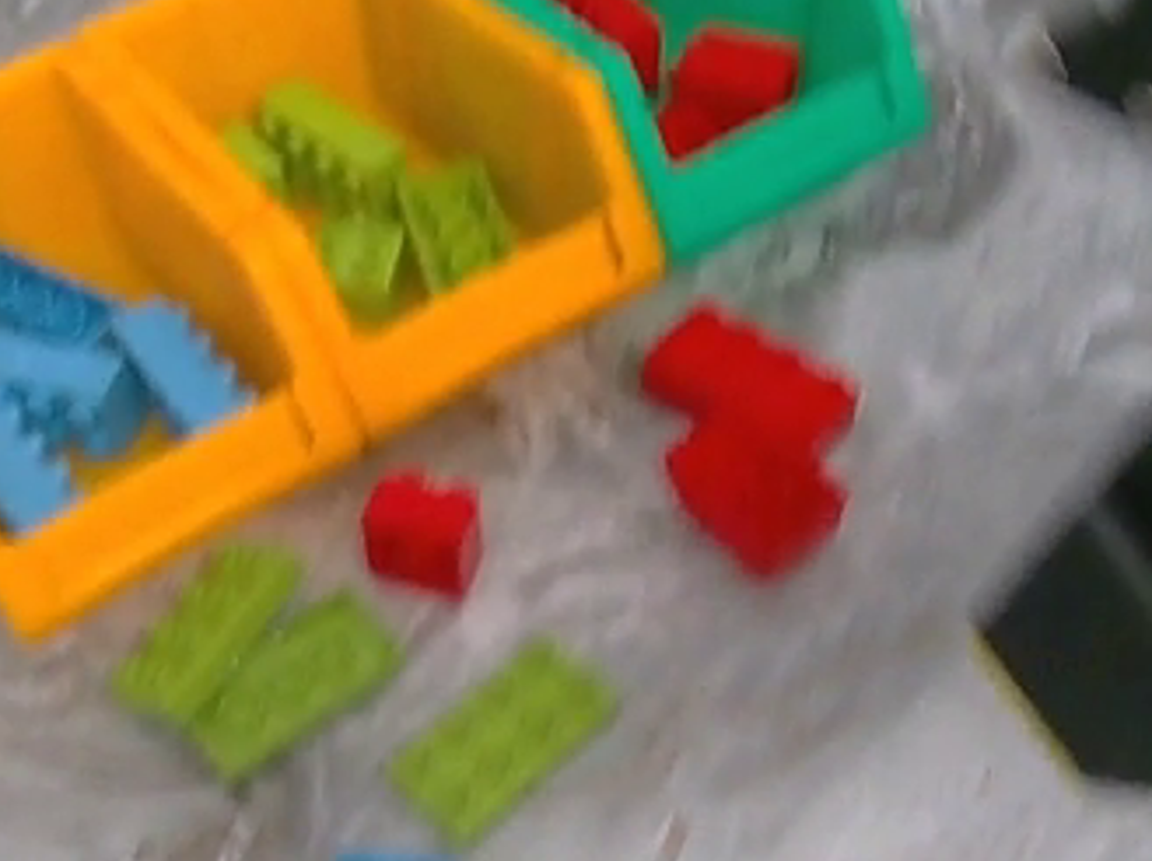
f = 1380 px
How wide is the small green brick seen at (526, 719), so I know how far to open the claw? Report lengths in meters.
I'd estimate 0.033 meters.
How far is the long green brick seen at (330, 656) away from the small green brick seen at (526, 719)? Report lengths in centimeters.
~6.3 centimeters
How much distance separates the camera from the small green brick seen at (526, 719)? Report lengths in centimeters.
That's 38.7 centimeters.
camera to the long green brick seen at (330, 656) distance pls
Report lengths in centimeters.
Roughly 40.8 centimeters.
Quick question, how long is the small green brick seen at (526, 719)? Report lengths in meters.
0.063 meters or so.
